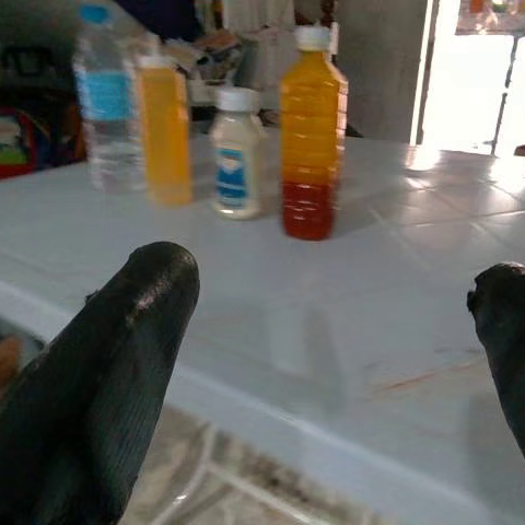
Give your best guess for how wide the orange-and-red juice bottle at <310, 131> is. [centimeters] Roughly 6.0 cm
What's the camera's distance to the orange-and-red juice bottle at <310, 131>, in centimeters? Roughly 39.8 cm
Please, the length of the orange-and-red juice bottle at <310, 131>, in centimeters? Roughly 19.3 cm
